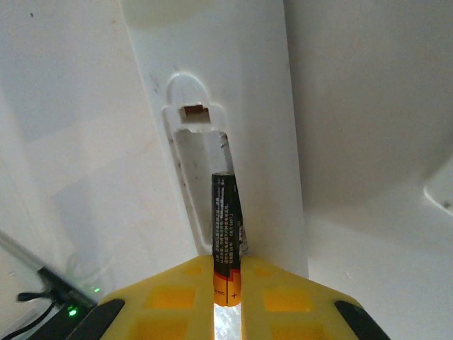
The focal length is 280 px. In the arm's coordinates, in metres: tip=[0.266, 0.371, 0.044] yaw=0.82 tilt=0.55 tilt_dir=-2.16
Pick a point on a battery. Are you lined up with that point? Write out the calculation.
Battery: pixel (227, 214)
Going straight down, the gripper lands at: (229, 269)
Error right in the image ≈ -0.004 m
Error up in the image ≈ 0.020 m
Image right, in the arm's axes = (cos(yaw), sin(yaw)) = (cos(0.82), sin(0.82)) = (0.682, 0.731)
Image up, in the arm's axes = (-sin(yaw), cos(yaw)) = (-0.731, 0.682)
Move = error right × image right + error up × image up = -0.004 × (0.682, 0.731) + 0.020 × (-0.731, 0.682) = (-0.017, 0.011) m
New position = tip + move = (0.266, 0.371) + (-0.017, 0.011) = (0.249, 0.382) m
Length of the move = √((-0.017)² + 0.011²) = 0.02025 m
Lined up (within 0.02 m)? 0.02025 ≥ 0.02, so no
